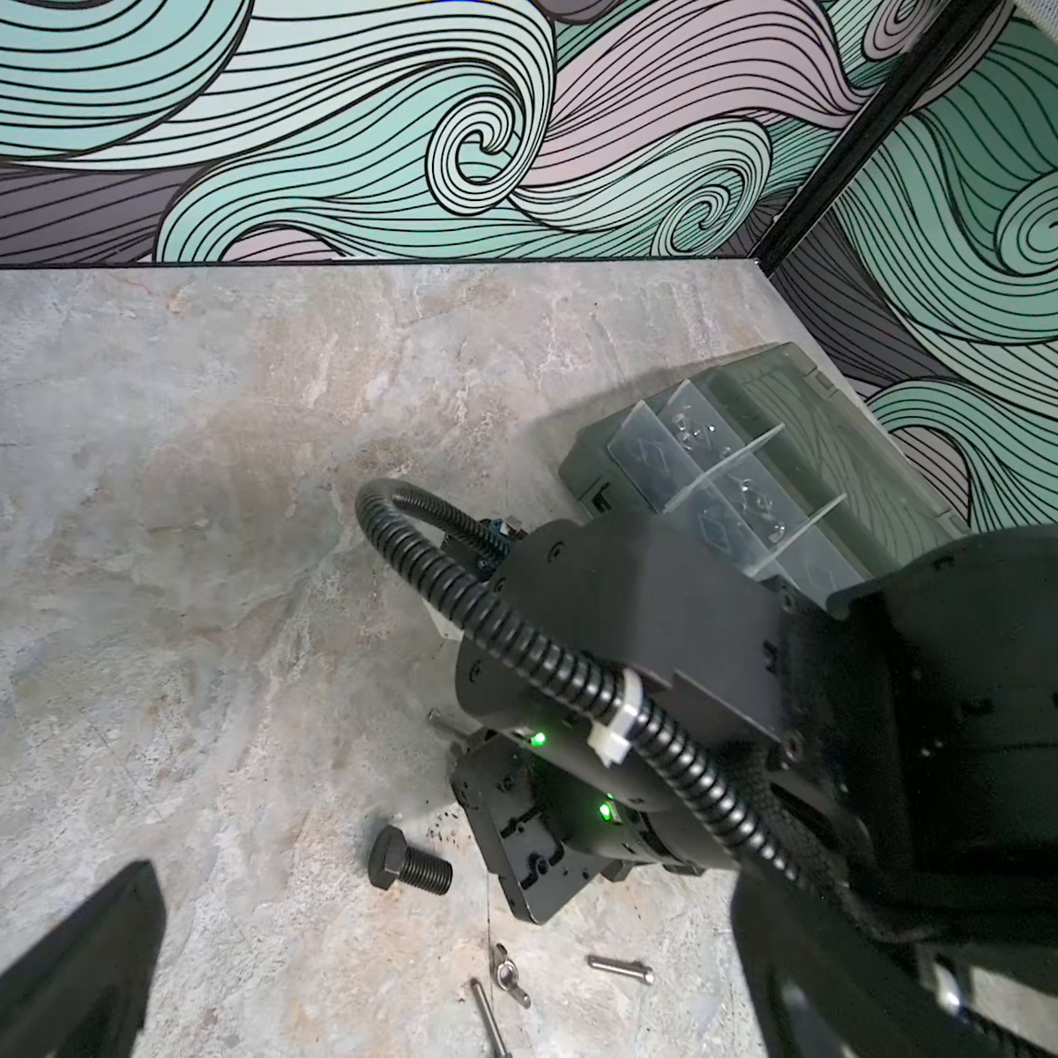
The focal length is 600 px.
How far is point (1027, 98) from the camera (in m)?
0.57
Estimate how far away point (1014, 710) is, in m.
0.13
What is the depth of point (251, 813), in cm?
30.0
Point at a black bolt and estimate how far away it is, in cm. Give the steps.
Location: (393, 865)
Edges: (373, 848), (441, 895)
Span in the image = √((441 − 373)² + (895 − 848)²) = 83 px
True span ≈ 4.3 cm
Distance from the camera = focal length × true span ÷ span in the image = 600 × 4.3 ÷ 83 = 31.1 cm
